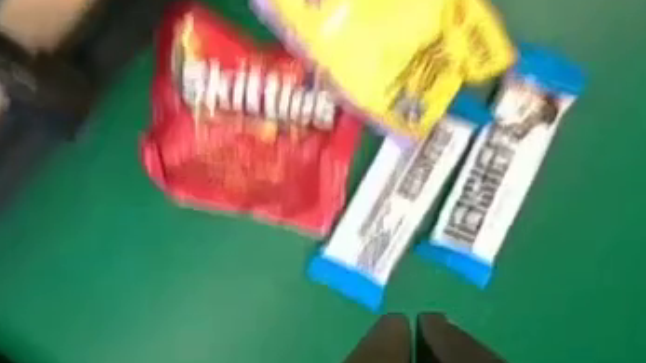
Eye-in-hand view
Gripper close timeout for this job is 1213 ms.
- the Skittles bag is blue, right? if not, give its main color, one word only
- Red
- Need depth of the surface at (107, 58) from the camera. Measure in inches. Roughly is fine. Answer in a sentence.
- I'd say 9 in.
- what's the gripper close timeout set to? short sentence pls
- The gripper close timeout is 1213 ms.
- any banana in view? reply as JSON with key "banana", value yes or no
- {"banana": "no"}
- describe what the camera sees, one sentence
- A Skittles bag, a yellow packet and two white wrapped bars with blue ends are lying on a green surface.
